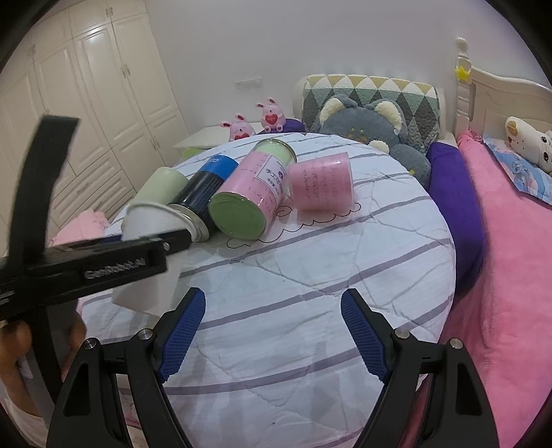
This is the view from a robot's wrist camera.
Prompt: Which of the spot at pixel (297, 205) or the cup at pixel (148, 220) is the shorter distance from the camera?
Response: That's the cup at pixel (148, 220).

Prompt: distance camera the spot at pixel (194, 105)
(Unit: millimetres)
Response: 1566 millimetres.

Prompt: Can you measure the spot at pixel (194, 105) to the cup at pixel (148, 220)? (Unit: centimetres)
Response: That's roughly 193 centimetres.

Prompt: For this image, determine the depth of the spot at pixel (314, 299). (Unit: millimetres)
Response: I'd say 167 millimetres.

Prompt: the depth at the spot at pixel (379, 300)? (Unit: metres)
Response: 0.15 metres from the camera.

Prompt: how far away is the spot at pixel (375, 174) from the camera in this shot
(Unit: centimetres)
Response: It's about 27 centimetres away.

